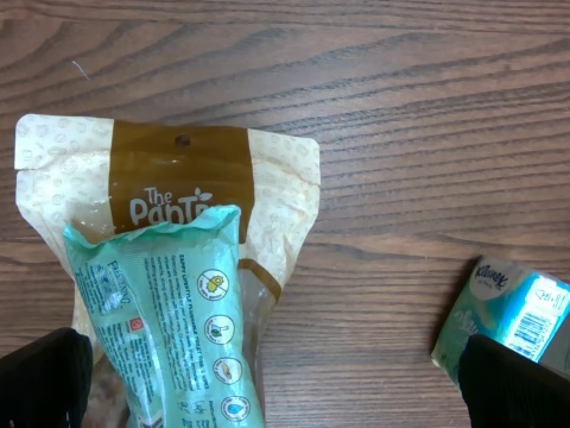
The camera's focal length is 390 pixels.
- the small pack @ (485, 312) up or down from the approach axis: down
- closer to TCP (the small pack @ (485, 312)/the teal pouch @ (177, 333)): teal pouch
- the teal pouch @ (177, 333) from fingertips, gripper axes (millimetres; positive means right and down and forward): (-38, 43, 51)
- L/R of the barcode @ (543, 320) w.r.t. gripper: right
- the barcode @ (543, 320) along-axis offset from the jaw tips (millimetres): 78
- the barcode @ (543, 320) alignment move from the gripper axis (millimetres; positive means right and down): (136, 59)
